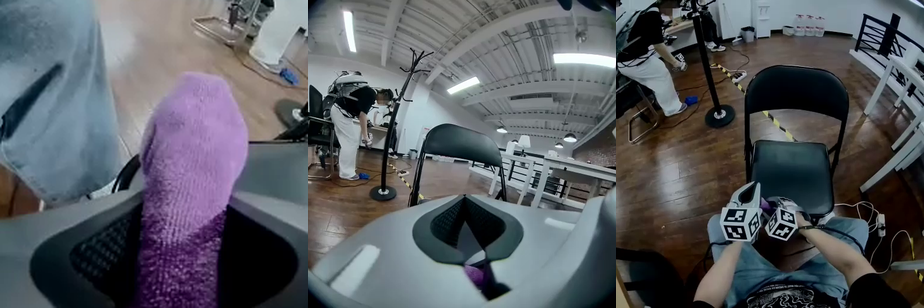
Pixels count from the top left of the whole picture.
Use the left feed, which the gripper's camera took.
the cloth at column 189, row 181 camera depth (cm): 8.4
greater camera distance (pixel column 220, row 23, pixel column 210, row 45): pixel column 220, row 23
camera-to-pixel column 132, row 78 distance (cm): 88.1
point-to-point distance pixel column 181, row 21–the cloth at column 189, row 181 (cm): 172.3
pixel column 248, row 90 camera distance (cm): 101.9
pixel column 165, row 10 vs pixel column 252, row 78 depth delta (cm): 43.6
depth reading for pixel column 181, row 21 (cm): 143.9
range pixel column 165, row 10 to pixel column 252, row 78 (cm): 104.7
